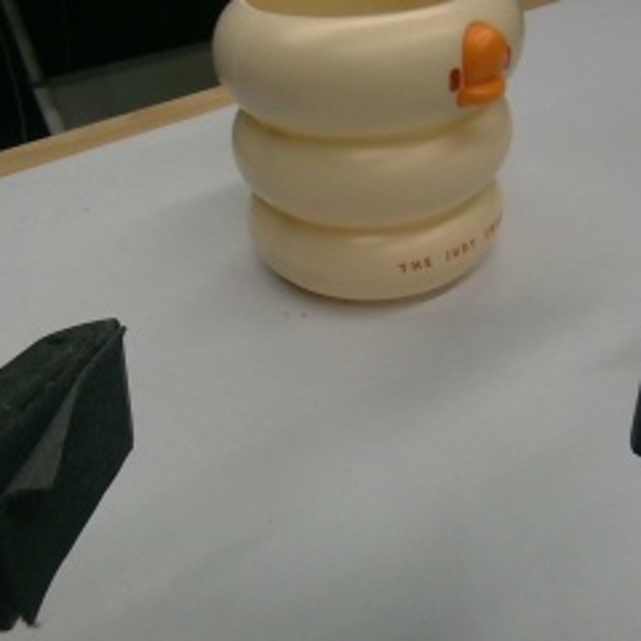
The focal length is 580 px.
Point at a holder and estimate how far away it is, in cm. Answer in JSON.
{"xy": [367, 161], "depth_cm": 17.7}
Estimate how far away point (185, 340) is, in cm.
21.3
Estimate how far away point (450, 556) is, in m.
0.144
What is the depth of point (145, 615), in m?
0.139
